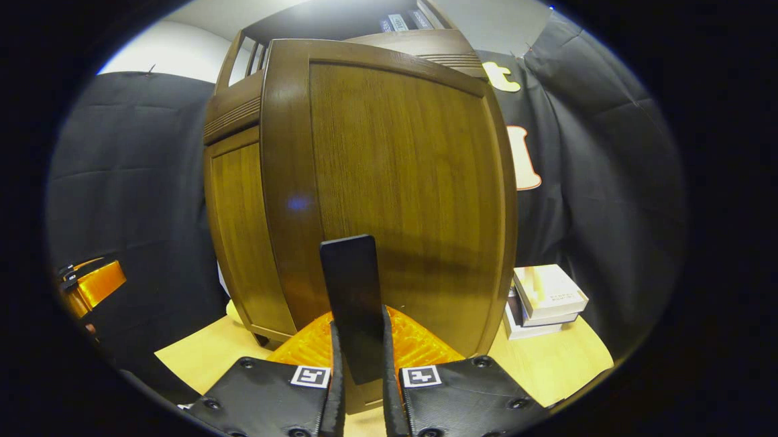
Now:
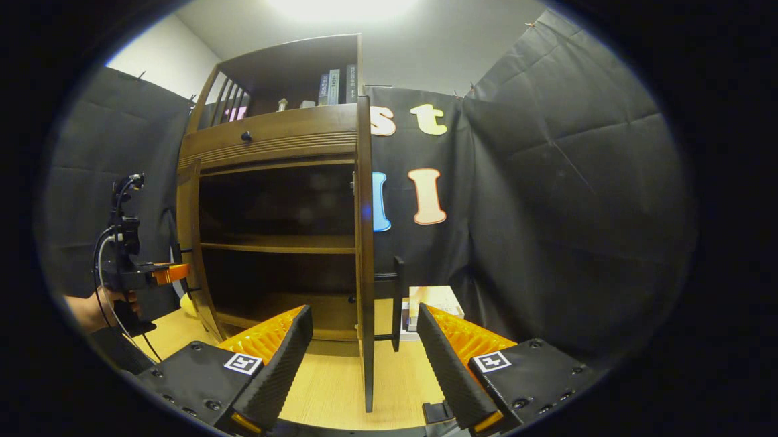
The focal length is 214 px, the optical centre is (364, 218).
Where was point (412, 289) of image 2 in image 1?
[519, 271]
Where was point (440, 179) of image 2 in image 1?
[528, 139]
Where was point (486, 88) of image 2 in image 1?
[547, 48]
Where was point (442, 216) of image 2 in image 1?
[537, 180]
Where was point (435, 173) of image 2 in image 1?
[522, 131]
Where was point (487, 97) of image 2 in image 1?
[552, 55]
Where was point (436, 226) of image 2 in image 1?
[532, 193]
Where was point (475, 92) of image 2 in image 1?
[535, 51]
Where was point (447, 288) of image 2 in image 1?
[556, 267]
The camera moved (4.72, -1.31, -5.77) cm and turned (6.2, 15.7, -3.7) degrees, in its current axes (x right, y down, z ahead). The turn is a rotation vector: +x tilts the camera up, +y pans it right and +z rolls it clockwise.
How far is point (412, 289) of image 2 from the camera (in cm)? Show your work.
In image 1: (519, 271)
Lens distortion: too large to triangulate
Depth ≈ 27.9 cm
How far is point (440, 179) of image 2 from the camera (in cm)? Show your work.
In image 1: (528, 139)
Lens distortion: too large to triangulate
Depth ≈ 38.2 cm
